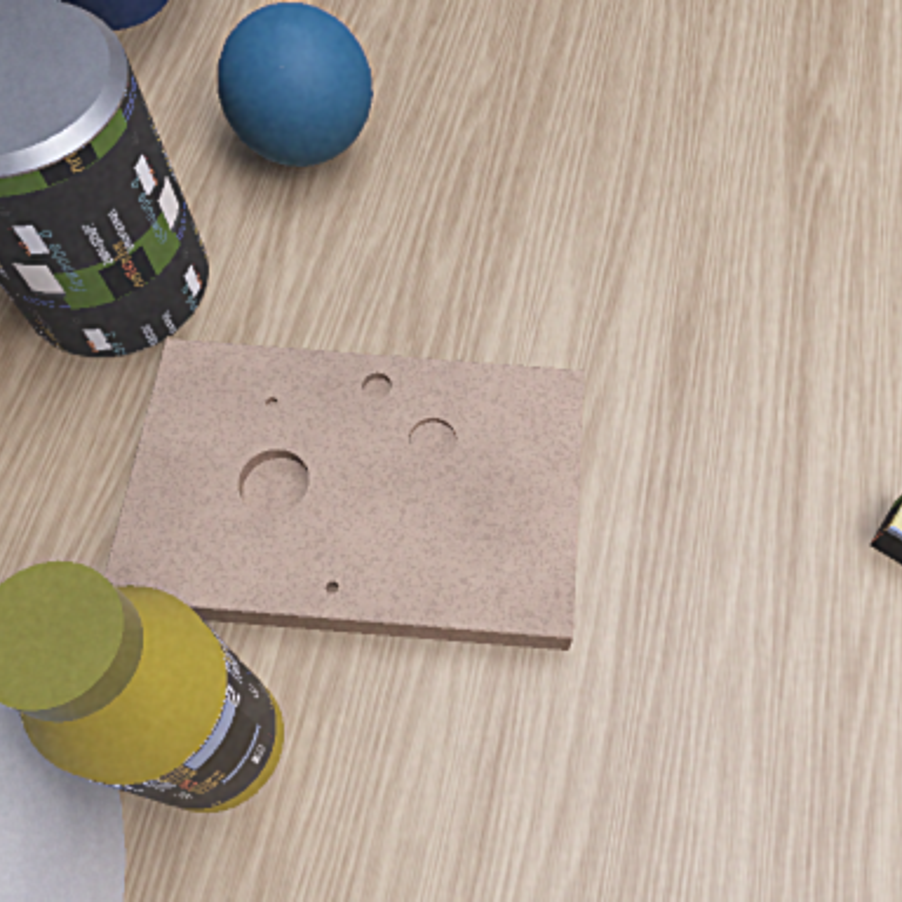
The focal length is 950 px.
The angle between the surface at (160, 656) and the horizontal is 70 degrees.
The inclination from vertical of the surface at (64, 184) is 0 degrees.
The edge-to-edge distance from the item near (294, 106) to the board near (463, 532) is 85 mm.
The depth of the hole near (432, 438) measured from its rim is 3 mm.
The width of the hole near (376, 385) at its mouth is 11 mm.
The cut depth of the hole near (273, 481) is 7 mm.
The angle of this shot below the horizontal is 65 degrees.
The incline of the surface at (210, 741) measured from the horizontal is 90 degrees.
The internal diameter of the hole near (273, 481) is 25 mm.
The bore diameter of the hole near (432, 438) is 17 mm.
